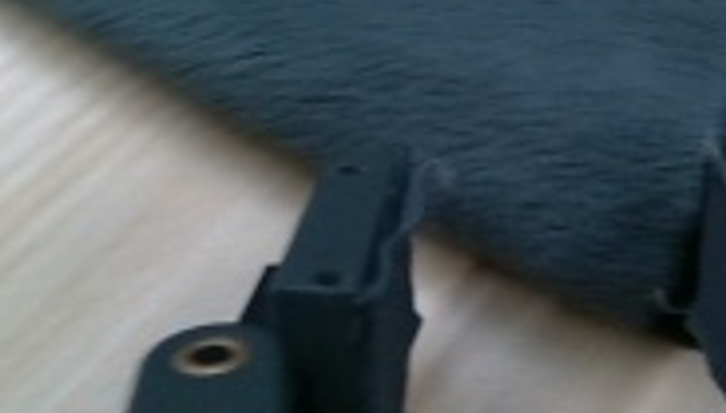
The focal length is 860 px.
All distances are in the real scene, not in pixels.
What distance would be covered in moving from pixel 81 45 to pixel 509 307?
8.7 centimetres

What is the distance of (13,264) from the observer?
0.435 feet

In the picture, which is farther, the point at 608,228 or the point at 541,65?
the point at 541,65

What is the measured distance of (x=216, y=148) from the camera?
0.137 metres

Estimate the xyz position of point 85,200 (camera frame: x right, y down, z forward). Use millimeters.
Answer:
(-42, -1, 137)

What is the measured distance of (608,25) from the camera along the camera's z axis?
13.8 cm

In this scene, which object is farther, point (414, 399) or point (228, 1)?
point (228, 1)

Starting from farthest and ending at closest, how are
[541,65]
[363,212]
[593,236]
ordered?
[541,65], [593,236], [363,212]

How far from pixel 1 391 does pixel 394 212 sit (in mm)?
67

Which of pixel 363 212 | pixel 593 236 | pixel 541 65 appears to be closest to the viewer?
pixel 363 212

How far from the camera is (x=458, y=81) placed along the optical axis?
0.129m

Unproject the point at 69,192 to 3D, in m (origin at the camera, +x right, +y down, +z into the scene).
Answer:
(-0.044, -0.002, 0.138)

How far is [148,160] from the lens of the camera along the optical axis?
14.0 cm

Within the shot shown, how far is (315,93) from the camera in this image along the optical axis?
0.418 ft

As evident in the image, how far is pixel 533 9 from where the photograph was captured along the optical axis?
0.463 ft

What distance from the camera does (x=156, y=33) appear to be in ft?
0.472

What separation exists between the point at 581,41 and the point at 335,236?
72 millimetres

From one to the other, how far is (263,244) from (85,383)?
31 millimetres

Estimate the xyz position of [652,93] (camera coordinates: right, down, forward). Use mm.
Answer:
(44, -17, 125)

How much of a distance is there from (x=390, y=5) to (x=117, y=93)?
0.047 m

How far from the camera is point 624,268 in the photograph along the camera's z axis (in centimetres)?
10.4

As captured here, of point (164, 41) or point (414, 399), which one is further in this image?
point (164, 41)

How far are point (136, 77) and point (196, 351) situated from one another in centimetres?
8.5
